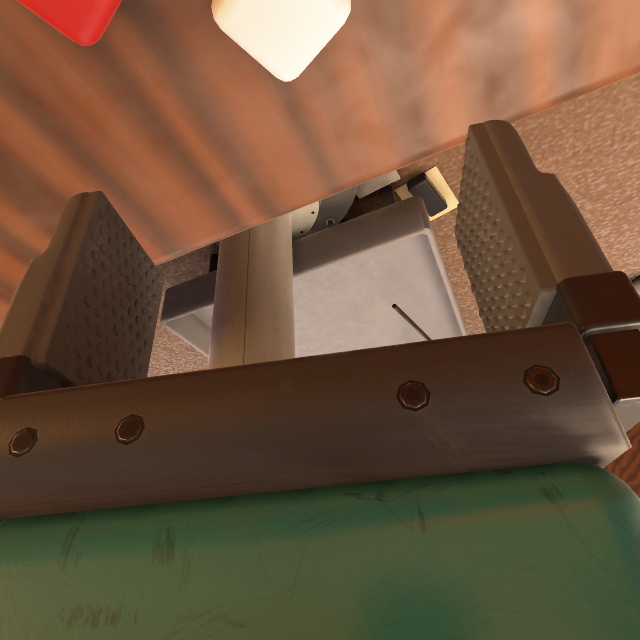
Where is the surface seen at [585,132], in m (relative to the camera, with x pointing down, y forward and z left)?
(-0.493, 1.164, -0.698)

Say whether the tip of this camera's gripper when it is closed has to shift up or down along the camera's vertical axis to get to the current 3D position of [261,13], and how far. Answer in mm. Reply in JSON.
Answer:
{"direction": "up", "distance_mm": 90}

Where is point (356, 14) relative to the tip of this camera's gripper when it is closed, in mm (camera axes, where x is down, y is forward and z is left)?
(-119, 89, -26)

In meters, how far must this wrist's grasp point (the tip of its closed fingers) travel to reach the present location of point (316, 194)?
0.19

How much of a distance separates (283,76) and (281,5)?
0.03 meters

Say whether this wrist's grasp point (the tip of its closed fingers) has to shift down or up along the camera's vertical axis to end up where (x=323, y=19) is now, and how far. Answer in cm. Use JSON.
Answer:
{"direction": "up", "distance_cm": 9.0}

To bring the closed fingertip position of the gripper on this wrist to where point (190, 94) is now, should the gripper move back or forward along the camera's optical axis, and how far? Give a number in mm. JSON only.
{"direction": "forward", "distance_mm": 117}

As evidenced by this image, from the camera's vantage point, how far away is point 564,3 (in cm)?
21.8

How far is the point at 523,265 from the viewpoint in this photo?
0.277 feet

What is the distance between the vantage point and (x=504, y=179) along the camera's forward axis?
0.10 meters

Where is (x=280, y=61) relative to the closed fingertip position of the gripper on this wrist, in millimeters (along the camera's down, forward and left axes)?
(-80, 62, 9)

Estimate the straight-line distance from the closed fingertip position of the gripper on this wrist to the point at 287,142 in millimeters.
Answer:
164

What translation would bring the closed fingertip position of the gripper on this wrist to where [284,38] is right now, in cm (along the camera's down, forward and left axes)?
(-8.5, 5.5, 0.7)

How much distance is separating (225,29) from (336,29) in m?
0.04

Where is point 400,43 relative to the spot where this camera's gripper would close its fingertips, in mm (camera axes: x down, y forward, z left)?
(-112, 101, -49)

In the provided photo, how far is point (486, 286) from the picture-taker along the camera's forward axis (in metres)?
0.11

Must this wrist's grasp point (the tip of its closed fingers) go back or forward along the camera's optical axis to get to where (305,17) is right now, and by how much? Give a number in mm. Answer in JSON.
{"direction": "forward", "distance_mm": 49}

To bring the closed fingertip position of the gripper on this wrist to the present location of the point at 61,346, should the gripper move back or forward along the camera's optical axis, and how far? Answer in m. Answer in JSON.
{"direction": "back", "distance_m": 0.034}

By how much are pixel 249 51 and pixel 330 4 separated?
0.125 ft

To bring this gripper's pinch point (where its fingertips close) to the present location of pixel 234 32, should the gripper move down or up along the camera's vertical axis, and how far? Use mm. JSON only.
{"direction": "up", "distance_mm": 86}
